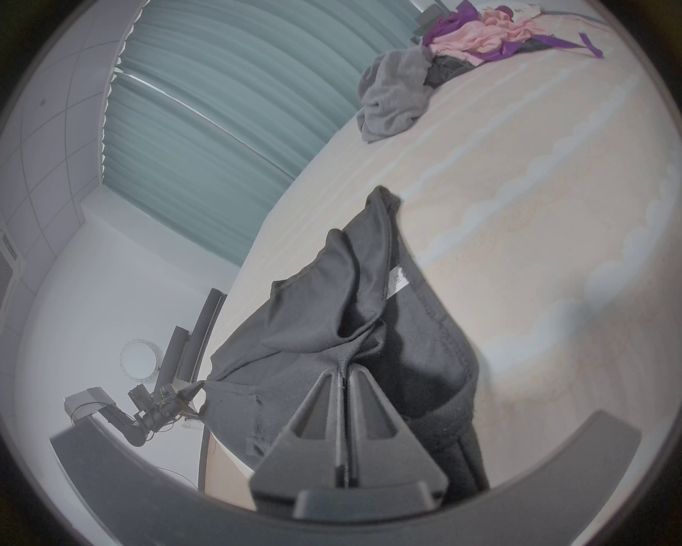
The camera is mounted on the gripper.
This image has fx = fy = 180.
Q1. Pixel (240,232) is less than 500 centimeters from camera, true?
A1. yes

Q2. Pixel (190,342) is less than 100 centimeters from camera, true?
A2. no

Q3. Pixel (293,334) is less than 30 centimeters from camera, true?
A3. yes

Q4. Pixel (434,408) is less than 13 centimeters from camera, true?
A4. yes

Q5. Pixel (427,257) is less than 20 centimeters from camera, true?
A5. yes

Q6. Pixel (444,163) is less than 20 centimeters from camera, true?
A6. yes

